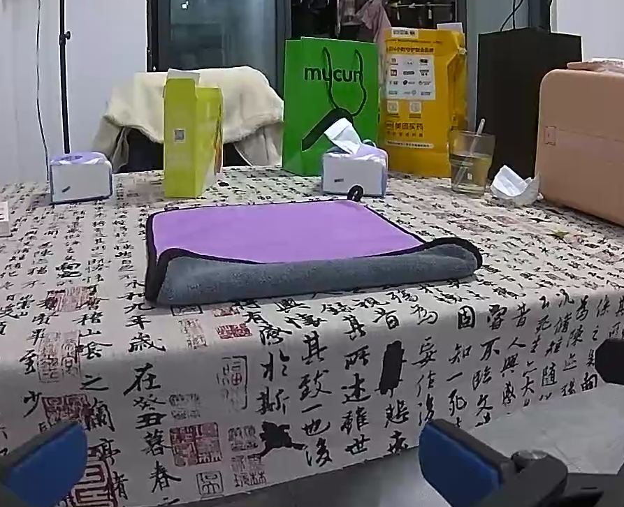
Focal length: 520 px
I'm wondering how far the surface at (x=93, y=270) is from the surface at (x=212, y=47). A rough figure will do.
2157 millimeters.
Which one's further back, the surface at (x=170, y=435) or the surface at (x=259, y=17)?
The surface at (x=259, y=17).
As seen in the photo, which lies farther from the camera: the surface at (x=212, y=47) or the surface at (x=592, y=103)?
The surface at (x=212, y=47).
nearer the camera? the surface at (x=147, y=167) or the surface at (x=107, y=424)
The surface at (x=107, y=424).
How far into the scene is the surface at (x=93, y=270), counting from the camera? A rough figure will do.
454 millimeters.
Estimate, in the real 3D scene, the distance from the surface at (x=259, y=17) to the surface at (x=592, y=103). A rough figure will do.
2006 millimeters.
